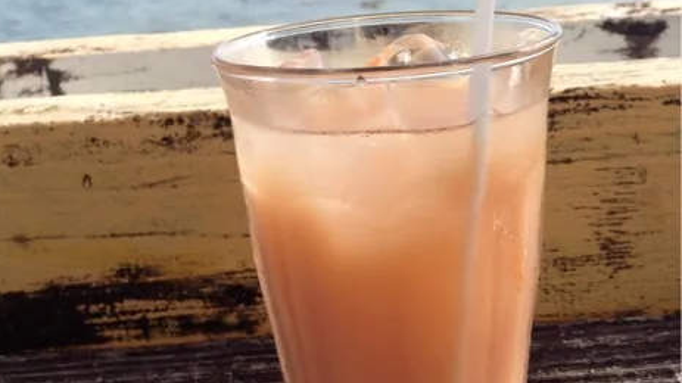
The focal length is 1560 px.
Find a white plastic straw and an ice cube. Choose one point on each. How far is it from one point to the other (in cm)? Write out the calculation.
White plastic straw: at (483, 71), depth ≈ 38.6 cm
Ice cube: at (411, 52), depth ≈ 41.0 cm
Offset across the image ≈ 1.7 cm
Depth offset = 41.0 − 38.6 = 2.4 cm
Straight-line distance = √(offset across the image² + depth offset²) = √(1.7² + 2.4²) = 2.9 cm
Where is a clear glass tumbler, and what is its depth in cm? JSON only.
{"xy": [399, 251], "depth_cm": 40.3}
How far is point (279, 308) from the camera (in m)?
0.43
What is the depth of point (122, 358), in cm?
50.3
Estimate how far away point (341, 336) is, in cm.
41.1
